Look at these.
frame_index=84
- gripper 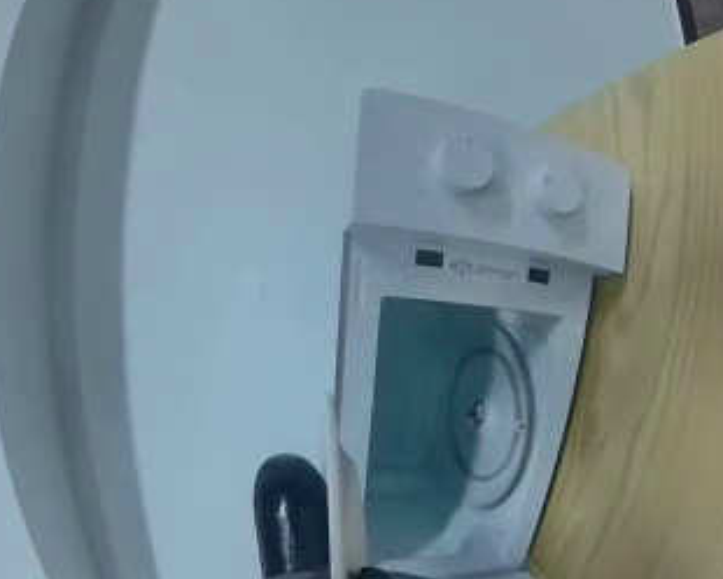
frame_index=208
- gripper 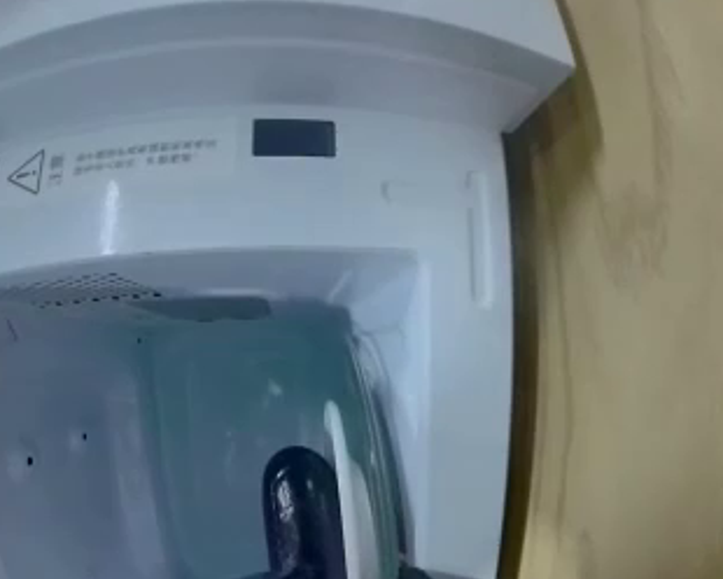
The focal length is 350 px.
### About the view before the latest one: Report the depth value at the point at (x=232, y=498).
0.564 m

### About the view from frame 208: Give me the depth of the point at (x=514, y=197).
0.132 m

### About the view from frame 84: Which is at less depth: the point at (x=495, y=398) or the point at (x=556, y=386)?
the point at (x=556, y=386)

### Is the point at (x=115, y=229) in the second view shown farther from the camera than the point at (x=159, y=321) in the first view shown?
no

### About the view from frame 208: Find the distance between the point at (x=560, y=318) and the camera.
0.109 m

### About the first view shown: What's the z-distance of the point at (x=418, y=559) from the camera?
0.313 m

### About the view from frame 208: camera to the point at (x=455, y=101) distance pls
0.104 m

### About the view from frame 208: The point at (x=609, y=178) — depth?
0.092 m

